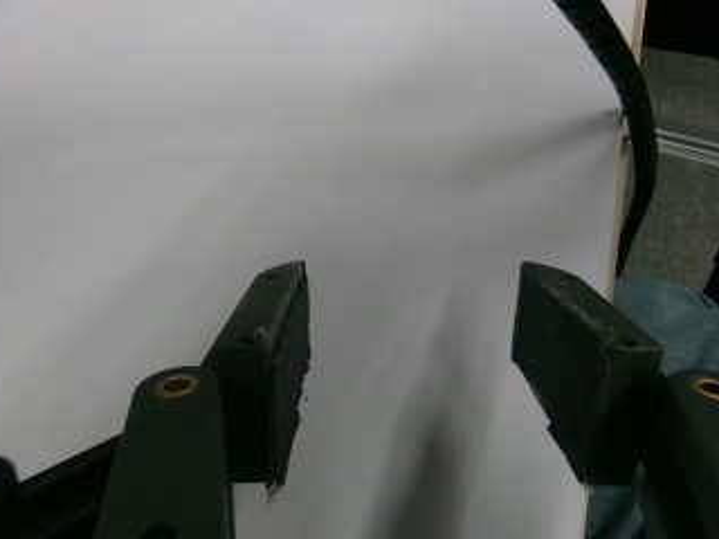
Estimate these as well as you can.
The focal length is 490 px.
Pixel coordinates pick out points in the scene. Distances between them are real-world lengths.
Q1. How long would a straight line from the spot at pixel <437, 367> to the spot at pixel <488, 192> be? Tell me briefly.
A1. Just about 7.7 cm.

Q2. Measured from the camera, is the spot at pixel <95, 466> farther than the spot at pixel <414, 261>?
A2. nope

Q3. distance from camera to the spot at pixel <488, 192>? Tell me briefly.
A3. Roughly 18.3 cm from the viewpoint.

